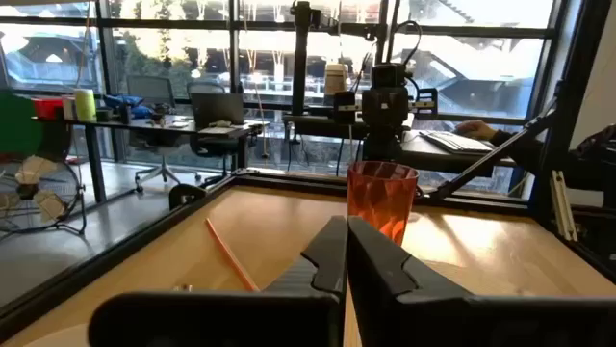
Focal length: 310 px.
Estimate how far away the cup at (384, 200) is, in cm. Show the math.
Real size ≈ 8.9 cm
Edges: (347, 190), (410, 207)
Size in the image = √((410 − 347)² + (207 − 190)²) = 65 px
Distance from the camera = focal length × real size / size in the image = 310 × 8.9 / 65 = 42.4 cm
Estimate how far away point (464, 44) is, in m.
2.84
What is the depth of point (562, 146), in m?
0.64
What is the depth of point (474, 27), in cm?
276.6
